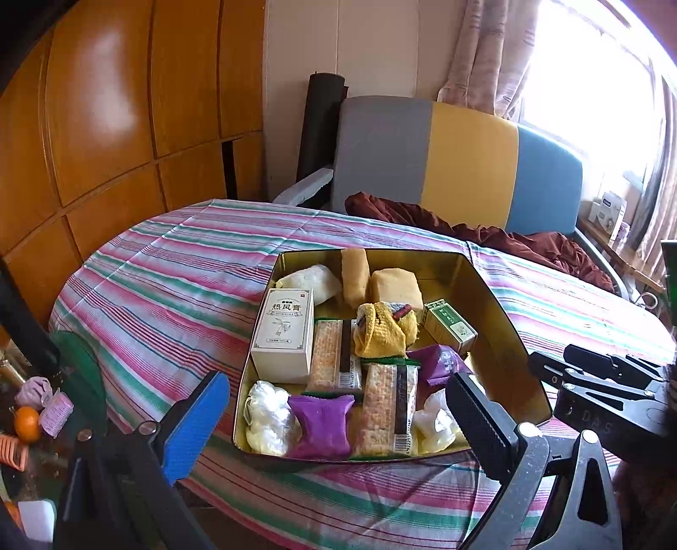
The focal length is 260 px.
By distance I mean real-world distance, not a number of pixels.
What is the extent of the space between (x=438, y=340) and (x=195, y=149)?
1071 millimetres

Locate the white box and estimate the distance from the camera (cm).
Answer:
(282, 330), 23.8 cm

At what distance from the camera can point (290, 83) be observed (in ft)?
3.356

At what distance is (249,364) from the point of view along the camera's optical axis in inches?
8.52

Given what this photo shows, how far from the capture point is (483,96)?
2.397 ft

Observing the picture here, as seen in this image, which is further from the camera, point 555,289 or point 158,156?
point 158,156

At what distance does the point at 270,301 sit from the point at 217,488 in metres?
0.198

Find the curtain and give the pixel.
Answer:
[487, 51]

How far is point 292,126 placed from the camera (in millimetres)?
1183

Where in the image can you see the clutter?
(36, 413)

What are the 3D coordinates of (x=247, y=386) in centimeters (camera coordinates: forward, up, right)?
(20.6, -7.9, -7.7)

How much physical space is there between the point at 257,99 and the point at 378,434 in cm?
151.5

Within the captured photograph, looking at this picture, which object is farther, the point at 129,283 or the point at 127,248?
the point at 127,248

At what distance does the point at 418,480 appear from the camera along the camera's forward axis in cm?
17.2

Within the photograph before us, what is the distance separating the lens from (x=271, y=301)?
273 mm

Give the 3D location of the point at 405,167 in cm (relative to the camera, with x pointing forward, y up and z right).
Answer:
(91.4, 51.0, 27.6)

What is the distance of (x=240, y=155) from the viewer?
107.6 cm

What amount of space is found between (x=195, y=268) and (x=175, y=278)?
4.2 cm

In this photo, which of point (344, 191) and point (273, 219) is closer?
point (273, 219)

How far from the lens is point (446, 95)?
0.836 metres
